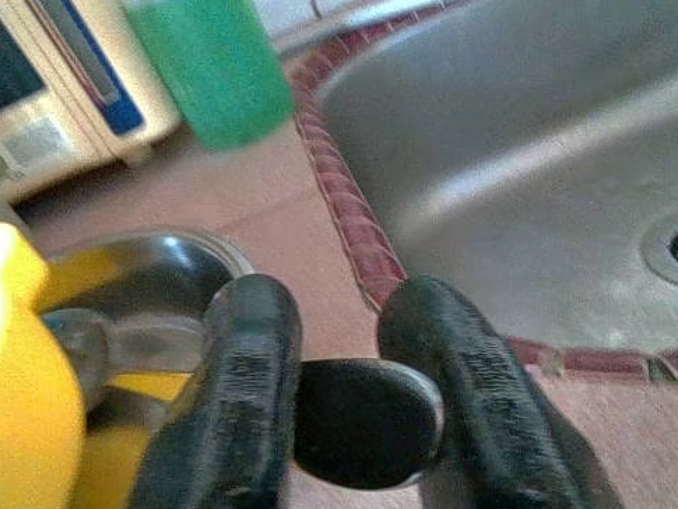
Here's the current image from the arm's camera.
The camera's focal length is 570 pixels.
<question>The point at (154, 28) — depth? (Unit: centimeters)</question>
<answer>~26.3 cm.</answer>
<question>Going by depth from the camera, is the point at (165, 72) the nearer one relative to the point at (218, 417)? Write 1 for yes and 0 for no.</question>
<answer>0</answer>
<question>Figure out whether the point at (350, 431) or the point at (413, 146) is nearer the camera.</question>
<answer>The point at (350, 431).</answer>
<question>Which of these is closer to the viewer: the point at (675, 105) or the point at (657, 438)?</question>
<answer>The point at (657, 438).</answer>
